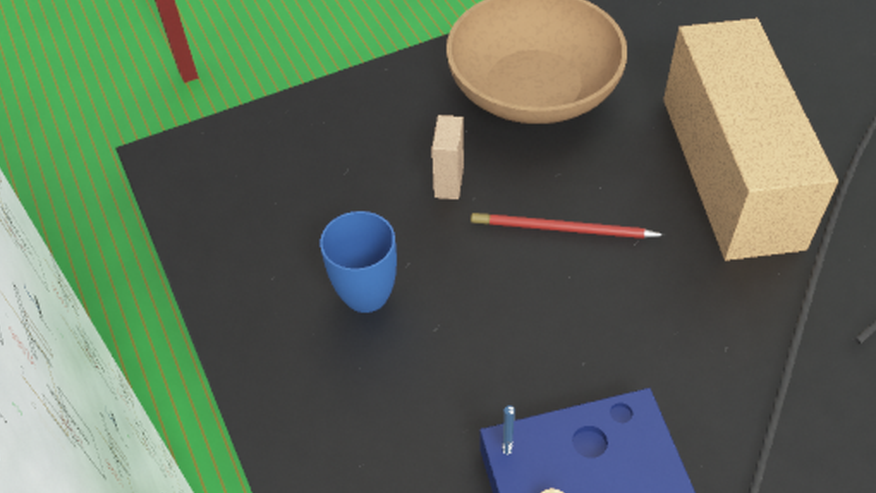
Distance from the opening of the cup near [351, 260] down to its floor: 5.9 cm
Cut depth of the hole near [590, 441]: 0.7 cm
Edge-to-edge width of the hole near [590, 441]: 2.1 cm
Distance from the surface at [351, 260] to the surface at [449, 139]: 11.0 cm
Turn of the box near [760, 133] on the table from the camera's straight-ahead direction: 5°
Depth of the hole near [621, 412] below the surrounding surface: 0.5 cm
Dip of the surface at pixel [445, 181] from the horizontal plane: 90°
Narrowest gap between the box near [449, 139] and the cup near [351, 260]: 7.4 cm
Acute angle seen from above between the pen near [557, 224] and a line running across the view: 8°
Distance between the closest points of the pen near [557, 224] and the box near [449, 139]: 2.0 cm
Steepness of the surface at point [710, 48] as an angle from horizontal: 0°
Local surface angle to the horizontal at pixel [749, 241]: 90°
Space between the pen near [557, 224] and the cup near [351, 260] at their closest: 7.6 cm
